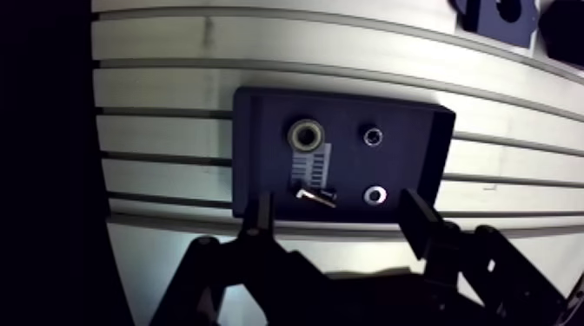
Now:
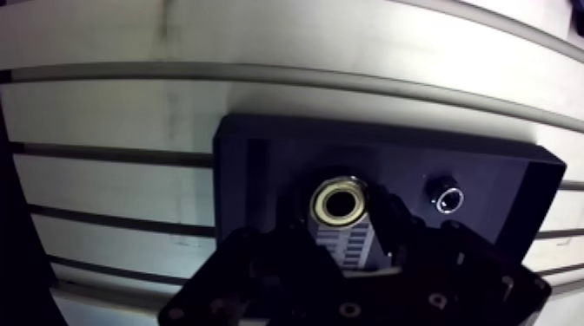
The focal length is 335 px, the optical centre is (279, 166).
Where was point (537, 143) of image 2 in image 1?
[439, 103]
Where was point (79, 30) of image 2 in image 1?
[152, 38]
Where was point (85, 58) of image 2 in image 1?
[155, 54]
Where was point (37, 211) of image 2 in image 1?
[107, 156]
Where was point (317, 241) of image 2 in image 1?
[293, 165]
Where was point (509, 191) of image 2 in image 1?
[425, 137]
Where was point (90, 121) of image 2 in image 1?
[156, 92]
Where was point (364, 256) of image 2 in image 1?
[324, 178]
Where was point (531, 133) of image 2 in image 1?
[435, 97]
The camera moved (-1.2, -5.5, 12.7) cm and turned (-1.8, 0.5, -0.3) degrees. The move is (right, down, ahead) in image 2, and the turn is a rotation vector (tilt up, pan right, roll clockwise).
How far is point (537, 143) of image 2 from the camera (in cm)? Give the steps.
Same point in image 1: (439, 103)
Lens distortion: too large to triangulate
Estimated depth ≈ 17.8 cm
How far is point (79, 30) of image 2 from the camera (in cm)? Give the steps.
Same point in image 1: (152, 38)
Lens distortion: too large to triangulate
Estimated depth ≈ 14.5 cm
